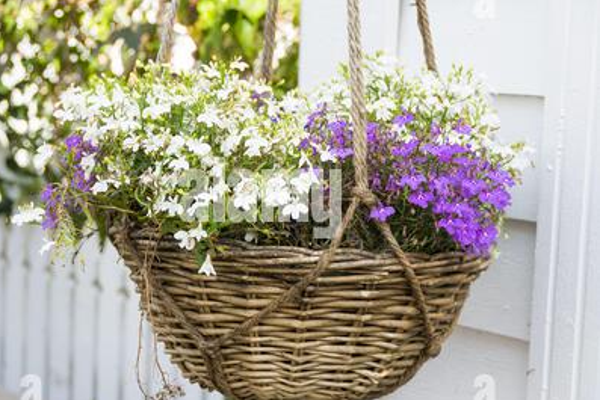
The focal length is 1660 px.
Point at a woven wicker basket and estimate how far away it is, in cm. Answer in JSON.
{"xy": [303, 334], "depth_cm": 152.4}
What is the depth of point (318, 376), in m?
1.55
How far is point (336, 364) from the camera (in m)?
1.54
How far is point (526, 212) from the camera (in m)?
1.74
